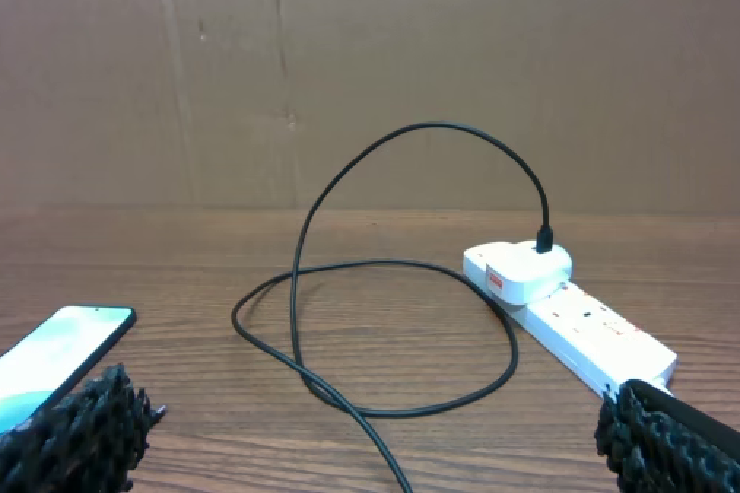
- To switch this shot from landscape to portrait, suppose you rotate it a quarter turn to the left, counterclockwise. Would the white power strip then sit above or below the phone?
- Above.
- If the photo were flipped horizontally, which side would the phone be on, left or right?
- Right.
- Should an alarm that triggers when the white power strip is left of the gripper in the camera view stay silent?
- Yes.
